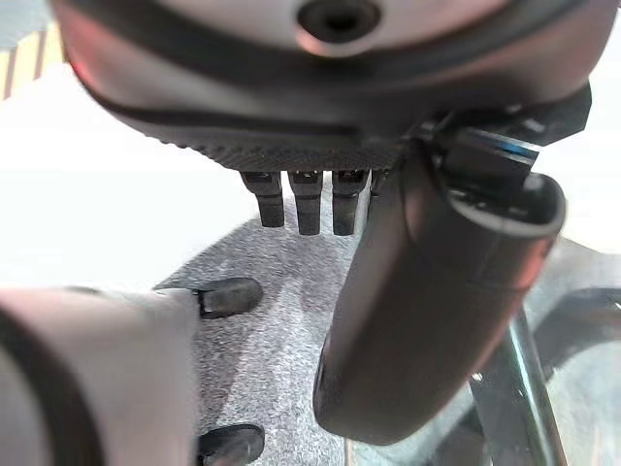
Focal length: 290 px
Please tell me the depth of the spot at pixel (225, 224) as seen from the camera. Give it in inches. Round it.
22 inches
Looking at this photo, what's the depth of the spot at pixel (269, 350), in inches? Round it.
22 inches
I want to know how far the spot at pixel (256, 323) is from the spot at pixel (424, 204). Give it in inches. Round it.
21 inches
